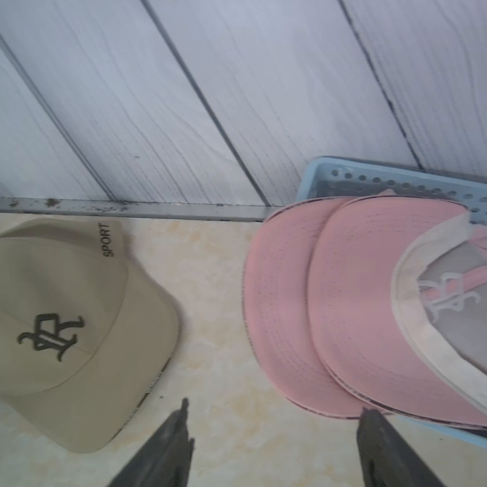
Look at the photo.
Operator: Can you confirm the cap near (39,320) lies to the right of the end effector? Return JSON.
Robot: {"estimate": false}
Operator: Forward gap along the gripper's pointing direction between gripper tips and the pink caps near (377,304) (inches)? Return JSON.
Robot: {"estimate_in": 4.6}
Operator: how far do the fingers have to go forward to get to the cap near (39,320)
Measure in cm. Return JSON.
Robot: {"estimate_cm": 12.9}
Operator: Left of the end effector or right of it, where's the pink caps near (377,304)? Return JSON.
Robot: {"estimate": "right"}
